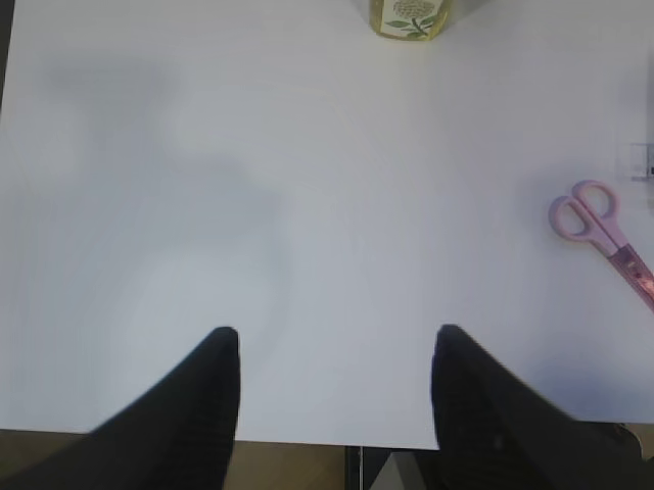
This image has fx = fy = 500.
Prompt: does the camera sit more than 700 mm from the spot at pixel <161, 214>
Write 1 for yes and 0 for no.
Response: 0

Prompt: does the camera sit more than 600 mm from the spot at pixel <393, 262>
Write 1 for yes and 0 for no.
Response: 0

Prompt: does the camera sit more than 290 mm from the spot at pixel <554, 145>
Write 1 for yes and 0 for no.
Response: 1

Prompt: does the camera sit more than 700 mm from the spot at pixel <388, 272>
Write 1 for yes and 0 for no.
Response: 0

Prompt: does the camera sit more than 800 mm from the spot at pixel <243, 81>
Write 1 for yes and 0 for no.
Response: 0

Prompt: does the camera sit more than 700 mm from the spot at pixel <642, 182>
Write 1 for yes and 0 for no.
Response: 0

